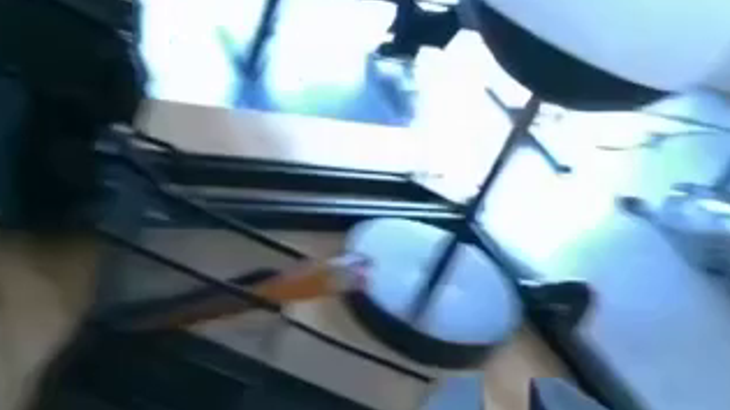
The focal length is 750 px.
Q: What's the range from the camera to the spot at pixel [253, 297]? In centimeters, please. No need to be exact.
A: That's 40 cm.
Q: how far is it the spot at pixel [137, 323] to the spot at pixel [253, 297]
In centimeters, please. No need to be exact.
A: About 8 cm.
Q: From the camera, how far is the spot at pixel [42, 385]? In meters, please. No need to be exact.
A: I'd estimate 0.41 m.
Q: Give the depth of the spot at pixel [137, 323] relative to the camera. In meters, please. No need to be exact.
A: 0.43 m or so.
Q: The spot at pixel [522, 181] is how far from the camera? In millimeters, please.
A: It's 3133 mm away.
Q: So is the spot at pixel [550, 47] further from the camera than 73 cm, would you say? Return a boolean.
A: False
